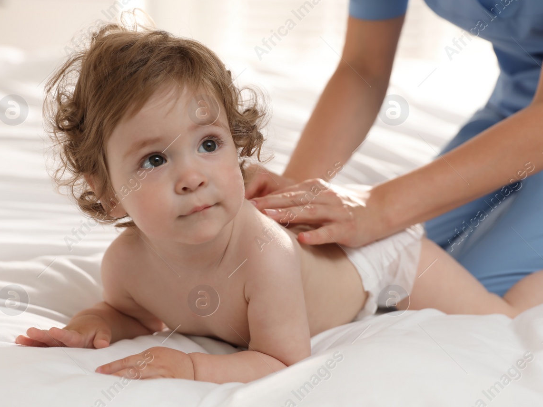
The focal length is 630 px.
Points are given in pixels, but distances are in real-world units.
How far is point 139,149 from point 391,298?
1.56 feet

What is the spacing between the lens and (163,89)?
742 mm

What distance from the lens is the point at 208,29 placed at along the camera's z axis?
3.88 meters

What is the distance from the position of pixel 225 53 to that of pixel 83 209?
1598 mm

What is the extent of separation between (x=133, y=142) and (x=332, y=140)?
53 cm

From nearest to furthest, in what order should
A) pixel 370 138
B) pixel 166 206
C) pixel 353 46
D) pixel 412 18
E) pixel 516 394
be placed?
pixel 516 394, pixel 166 206, pixel 353 46, pixel 370 138, pixel 412 18

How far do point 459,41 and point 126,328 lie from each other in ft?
10.5

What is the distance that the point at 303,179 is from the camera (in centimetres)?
115

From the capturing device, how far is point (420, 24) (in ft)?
12.1

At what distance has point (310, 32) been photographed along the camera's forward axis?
3.86 metres

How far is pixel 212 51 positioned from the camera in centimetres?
85

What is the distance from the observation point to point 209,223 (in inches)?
29.2

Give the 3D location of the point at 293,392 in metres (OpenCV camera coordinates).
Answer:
(0.02, 0.18, 0.61)

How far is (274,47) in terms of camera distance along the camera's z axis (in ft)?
13.1

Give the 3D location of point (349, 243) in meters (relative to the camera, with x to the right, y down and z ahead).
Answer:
(0.11, 0.06, 0.92)

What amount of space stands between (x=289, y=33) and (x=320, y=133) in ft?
9.45

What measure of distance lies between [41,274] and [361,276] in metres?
0.48

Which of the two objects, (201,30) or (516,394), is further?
(201,30)

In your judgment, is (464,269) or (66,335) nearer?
(66,335)

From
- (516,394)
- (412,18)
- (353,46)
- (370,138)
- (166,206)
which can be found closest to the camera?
(516,394)

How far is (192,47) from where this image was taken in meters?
0.80

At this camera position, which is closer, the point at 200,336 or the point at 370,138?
the point at 200,336

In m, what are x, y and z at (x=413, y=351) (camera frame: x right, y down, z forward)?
(0.15, 0.15, 0.65)
